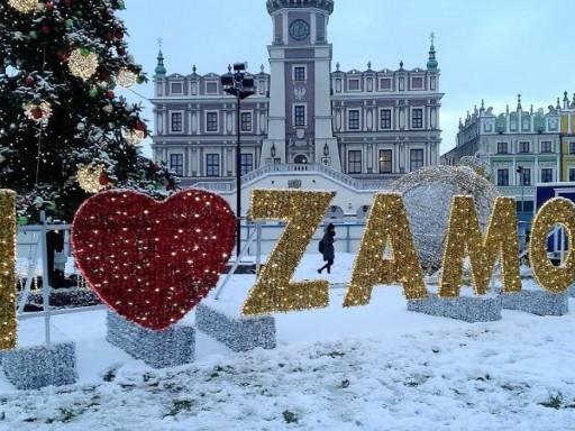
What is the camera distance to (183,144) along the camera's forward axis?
4263 centimetres

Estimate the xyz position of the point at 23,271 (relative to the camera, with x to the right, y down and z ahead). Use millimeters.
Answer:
(-6204, 1305, 12963)

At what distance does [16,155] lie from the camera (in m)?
10.2

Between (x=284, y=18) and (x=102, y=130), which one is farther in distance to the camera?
(x=284, y=18)

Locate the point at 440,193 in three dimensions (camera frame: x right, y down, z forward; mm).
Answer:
(3655, -522, 12800)

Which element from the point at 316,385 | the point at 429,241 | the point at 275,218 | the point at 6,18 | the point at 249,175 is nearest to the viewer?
the point at 316,385

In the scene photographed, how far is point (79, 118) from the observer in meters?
11.0

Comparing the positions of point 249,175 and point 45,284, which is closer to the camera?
point 45,284

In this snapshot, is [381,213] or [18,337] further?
[381,213]

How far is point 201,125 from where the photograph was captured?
42.8m

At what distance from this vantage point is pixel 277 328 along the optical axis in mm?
8894

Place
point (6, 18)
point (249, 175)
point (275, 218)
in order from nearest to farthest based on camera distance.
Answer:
point (275, 218) → point (6, 18) → point (249, 175)

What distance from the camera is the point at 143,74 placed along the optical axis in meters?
11.2

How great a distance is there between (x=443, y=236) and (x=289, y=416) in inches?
309

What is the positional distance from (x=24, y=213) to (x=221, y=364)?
4971mm

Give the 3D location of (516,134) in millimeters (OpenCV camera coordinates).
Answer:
(20197, -7195, 47219)

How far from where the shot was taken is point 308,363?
22.9 feet

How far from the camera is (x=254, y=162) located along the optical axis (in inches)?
1670

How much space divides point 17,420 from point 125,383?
4.12 feet

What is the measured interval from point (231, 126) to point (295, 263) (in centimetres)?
3614

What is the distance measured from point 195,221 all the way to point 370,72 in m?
37.8

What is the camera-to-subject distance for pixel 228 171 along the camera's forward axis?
1660 inches

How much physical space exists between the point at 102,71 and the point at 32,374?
6.54 m
